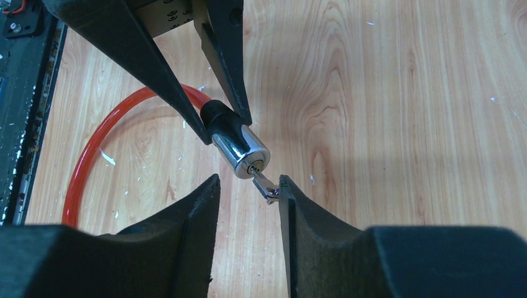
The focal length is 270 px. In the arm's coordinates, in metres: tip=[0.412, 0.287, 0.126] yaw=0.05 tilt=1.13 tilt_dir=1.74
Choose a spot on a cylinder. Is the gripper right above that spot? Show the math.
Cylinder: pixel (241, 148)
Where the gripper would land: (253, 183)
Gap right in the image ≈ -0.005 m
Gap up in the image ≈ 0.019 m
Image right, in the arm's axes = (cos(yaw), sin(yaw)) = (cos(0.05), sin(0.05)) = (0.999, 0.050)
Image up, in the arm's axes = (-sin(yaw), cos(yaw)) = (-0.050, 0.999)
Move = gap right * image right + gap up * image up = -0.005 * (0.999, 0.050) + 0.019 * (-0.050, 0.999) = (-0.006, 0.019) m
Goal = tip + move = (0.412, 0.287) + (-0.006, 0.019) = (0.406, 0.306) m
Distance to move = sqrt((-0.006)^2 + 0.019^2) = 0.01992 m
Lined up (within 0.02 m)? 0.01992 < 0.02, so yes
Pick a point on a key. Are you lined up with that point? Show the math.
Key: pixel (265, 185)
Where the gripper would land: (253, 183)
Gap right in the image ≈ 0.007 m
Gap up in the image ≈ -0.001 m
Image right, in the arm's axes = (cos(yaw), sin(yaw)) = (cos(0.05), sin(0.05)) = (0.999, 0.050)
Image up, in the arm's axes = (-sin(yaw), cos(yaw)) = (-0.050, 0.999)
Move = gap right * image right + gap up * image up = 0.007 * (0.999, 0.050) + (-0.001) * (-0.050, 0.999) = (0.007, -0.001) m
Goal = tip + move = (0.412, 0.287) + (0.007, -0.001) = (0.419, 0.286) m
Distance to move = sqrt(0.007^2 + (-0.001)^2) = 0.007 m
Lined up (within 0.02 m)? 0.007 < 0.02, so yes
